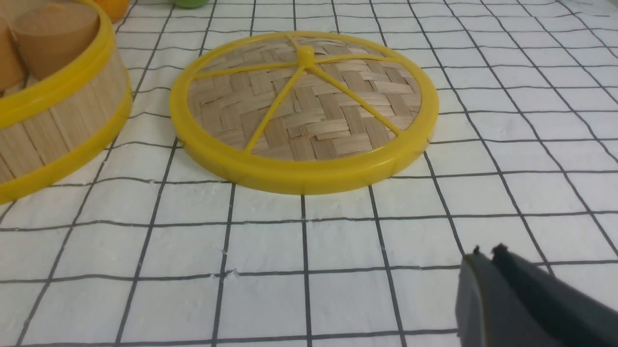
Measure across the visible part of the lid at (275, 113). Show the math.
Actual size ~ 21.0 cm
Edges: (171, 113), (438, 113)
Size in pixels = 438 - 171 = 267 px
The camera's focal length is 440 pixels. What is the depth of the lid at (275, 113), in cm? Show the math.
Depth = focal length * actual size / size in pixels = 440 * 21.0 / 267 = 34.6 cm
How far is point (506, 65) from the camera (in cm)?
44.2
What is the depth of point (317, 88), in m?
0.34
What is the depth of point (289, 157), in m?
0.30
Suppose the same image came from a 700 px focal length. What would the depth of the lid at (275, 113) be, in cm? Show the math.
Depth = focal length * actual size / size in pixels = 700 * 21.0 / 267 = 55.1 cm
